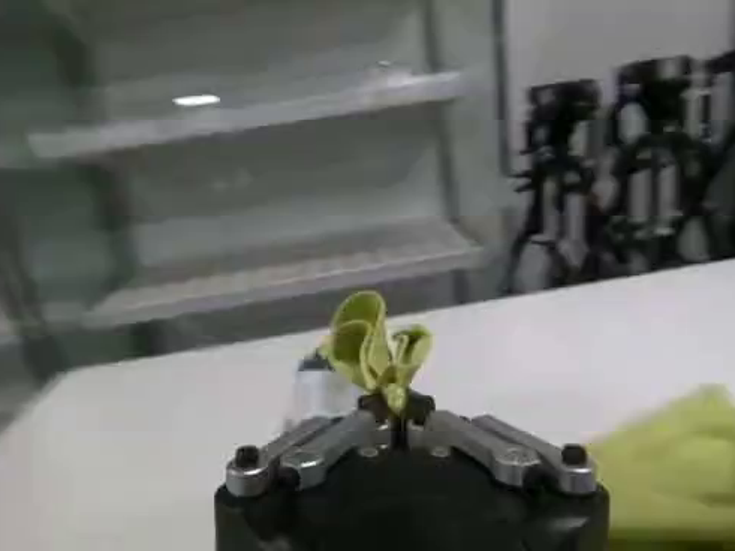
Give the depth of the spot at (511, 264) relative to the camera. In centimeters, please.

100

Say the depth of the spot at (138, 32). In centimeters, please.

126

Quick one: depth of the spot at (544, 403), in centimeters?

41

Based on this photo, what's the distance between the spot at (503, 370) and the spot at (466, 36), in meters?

0.82

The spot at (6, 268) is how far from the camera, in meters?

0.90

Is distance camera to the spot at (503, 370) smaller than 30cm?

no

